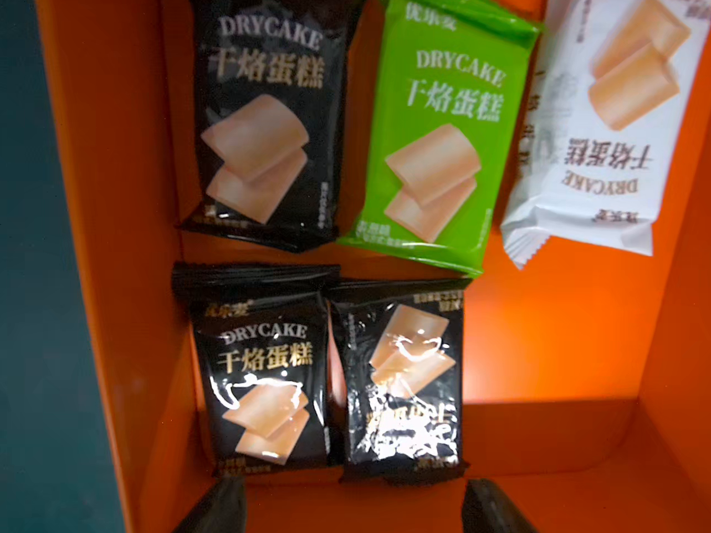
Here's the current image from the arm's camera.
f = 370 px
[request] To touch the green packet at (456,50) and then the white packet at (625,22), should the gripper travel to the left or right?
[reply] Right.
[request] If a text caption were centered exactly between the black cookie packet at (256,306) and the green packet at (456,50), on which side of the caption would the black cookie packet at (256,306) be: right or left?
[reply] Left.
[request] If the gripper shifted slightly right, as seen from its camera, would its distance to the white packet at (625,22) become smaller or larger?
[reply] Smaller.
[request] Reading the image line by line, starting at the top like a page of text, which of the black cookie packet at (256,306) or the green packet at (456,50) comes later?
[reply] The black cookie packet.
